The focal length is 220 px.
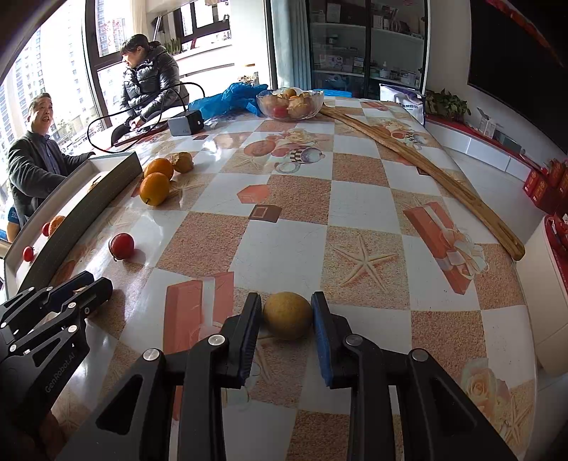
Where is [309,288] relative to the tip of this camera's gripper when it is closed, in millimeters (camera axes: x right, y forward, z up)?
(13, 7, 7)

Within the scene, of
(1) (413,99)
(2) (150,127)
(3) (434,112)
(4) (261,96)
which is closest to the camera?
(4) (261,96)

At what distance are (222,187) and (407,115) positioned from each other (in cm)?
43.6

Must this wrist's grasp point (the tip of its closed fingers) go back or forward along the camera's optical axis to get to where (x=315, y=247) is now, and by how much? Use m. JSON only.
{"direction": "forward", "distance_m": 0.028}

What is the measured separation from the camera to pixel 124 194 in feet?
0.756

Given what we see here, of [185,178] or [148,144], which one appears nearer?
[185,178]

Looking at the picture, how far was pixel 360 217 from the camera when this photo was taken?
0.573ft

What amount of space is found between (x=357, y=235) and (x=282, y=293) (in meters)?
0.083

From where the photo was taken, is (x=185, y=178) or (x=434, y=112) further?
(x=434, y=112)

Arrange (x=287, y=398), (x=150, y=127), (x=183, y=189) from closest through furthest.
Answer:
(x=287, y=398)
(x=183, y=189)
(x=150, y=127)

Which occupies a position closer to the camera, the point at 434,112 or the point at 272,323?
the point at 272,323

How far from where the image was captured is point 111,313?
0.123m

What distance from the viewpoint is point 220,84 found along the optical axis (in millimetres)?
1322

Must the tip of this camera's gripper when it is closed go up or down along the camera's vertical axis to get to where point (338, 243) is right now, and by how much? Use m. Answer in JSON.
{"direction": "up", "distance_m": 0.036}

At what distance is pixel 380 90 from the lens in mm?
1201

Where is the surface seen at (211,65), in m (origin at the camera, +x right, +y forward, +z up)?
(-0.582, 1.209, 1.370)

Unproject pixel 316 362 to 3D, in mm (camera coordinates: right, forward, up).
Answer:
(16, 104, -65)

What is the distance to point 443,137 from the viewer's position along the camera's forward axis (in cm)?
131.9

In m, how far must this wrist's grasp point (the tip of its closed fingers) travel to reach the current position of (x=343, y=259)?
0.050

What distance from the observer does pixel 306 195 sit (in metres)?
0.197

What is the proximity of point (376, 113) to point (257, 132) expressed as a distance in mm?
264

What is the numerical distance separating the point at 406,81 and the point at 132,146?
1.889 m

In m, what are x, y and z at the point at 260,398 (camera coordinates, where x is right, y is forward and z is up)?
(-0.013, 0.092, -0.081)

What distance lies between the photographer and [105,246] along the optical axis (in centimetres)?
17.0

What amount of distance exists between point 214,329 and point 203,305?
19 millimetres

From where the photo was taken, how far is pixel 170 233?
17.4 cm

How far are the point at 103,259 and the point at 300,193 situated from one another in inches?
8.09
